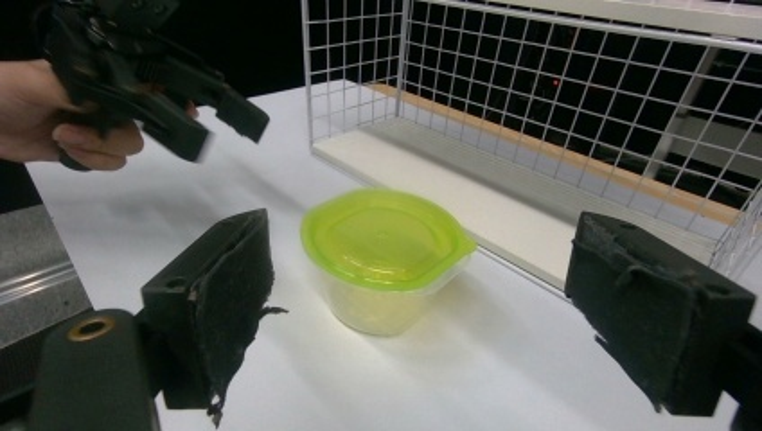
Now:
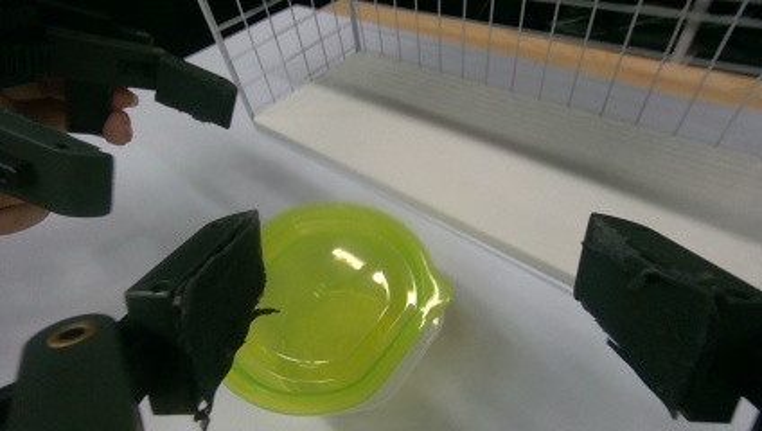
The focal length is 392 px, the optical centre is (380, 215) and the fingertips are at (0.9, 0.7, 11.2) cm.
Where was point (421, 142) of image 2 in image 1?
[444, 181]
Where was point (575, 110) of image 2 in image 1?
[559, 181]
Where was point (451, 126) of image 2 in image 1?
[468, 176]
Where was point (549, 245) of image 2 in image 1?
[542, 258]
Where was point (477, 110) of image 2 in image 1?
[488, 170]
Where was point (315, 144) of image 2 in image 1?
[361, 168]
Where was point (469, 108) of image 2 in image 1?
[483, 168]
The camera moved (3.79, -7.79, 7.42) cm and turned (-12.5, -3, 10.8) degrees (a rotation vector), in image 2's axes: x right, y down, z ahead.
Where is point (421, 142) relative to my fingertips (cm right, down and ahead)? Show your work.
Match in image 1: (444, 181)
Lens distortion: small
Without the rotation = (444, 181) rotated by (12.5, 3, -10.8) degrees = (452, 77)
Disparity in y = 77 - 142 = -65 px
Pixels from centre = 77 - 215 = -138 px
Depth = (focal length * move down - pixels from centre * move ahead) / disparity = (392 * (-7.79) - (-138) * 7.42) / (-65) = (-3053.68 - (-1023.96)) / (-65) = -2029.72 / (-65) = 31.2 cm
Right of the camera = (x - centre x) * depth / focal length = (421 - 380) * 31.2 / 392 = 3.3 cm
Down from the camera = (y - centre y) * depth / focal length = (142 - 215) * 31.2 / 392 = -5.8 cm
From the fingertips = (right, down, depth) - fingertips = (3.3, -5.8, 31.2) - (0.9, 0.7, 11.2) = (2.4, -6.5, 20.0) cm
Between the fingers? no
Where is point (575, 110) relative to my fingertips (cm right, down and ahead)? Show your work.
Match in image 1: (559, 181)
Lens distortion: small
Without the rotation = (559, 181) rotated by (12.5, 3, -10.8) degrees = (576, 51)
Disparity in y = 51 - 110 = -59 px
Pixels from centre = 51 - 215 = -164 px
Depth = (focal length * move down - pixels from centre * move ahead) / disparity = (392 * (-7.79) - (-164) * 7.42) / (-59) = (-3053.68 - (-1216.88)) / (-59) = -1836.8 / (-59) = 31.1 cm
Right of the camera ~ 15.7 cm
Down from the camera ~ -8.3 cm
From the fingertips = (right, down, depth) - fingertips = (15.7, -8.3, 31.1) - (0.9, 0.7, 11.2) = (14.8, -9.0, 19.9) cm
Between the fingers? no
